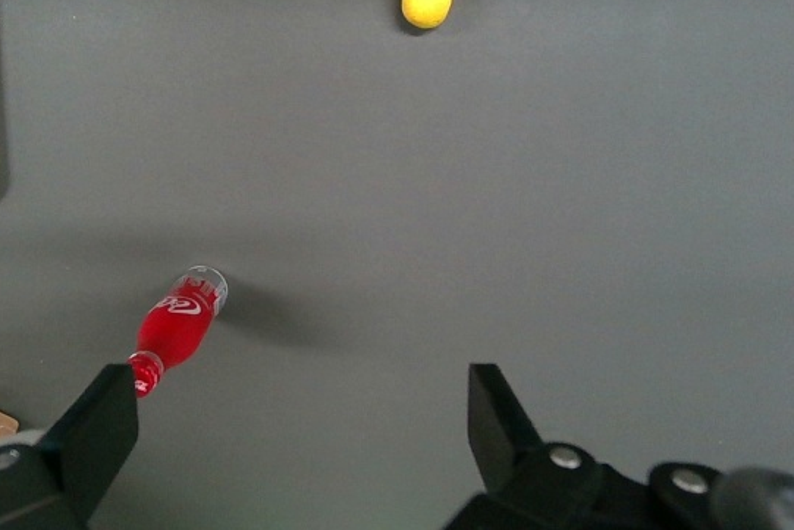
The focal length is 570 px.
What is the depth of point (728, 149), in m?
0.562
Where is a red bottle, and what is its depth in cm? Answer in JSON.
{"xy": [172, 331], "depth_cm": 47.0}
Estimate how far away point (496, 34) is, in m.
0.547
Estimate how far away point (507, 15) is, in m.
0.543
